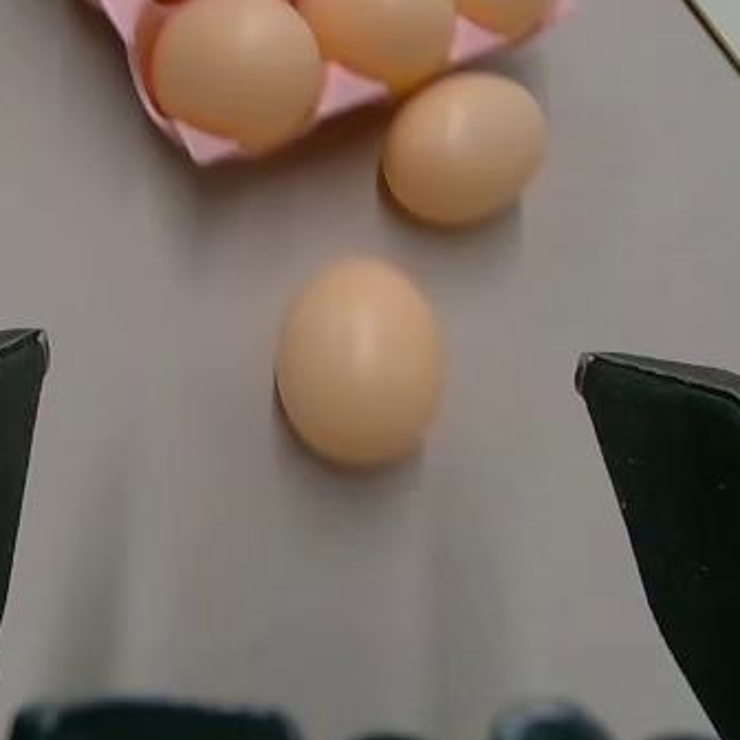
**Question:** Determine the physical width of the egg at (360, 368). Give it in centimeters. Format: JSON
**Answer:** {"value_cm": 3.8}

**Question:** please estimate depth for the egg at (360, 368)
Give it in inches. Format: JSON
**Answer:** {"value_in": 7.3}

